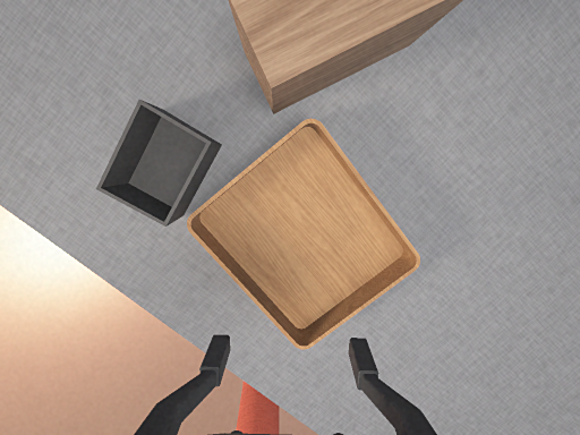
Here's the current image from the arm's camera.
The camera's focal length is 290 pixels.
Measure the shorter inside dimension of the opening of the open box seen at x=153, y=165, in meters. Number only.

0.05

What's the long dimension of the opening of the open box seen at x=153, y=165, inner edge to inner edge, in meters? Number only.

0.07

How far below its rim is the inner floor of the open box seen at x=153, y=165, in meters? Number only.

0.04

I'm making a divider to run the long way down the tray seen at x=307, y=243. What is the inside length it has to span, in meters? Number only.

0.15

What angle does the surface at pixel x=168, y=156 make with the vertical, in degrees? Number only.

90

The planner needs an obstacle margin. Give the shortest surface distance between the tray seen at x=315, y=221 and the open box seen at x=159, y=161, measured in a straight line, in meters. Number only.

0.01

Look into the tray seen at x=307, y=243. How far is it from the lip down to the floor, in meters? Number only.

0.03

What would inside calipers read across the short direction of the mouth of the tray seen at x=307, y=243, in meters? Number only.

0.13

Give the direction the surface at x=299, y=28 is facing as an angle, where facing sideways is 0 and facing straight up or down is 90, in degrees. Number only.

90

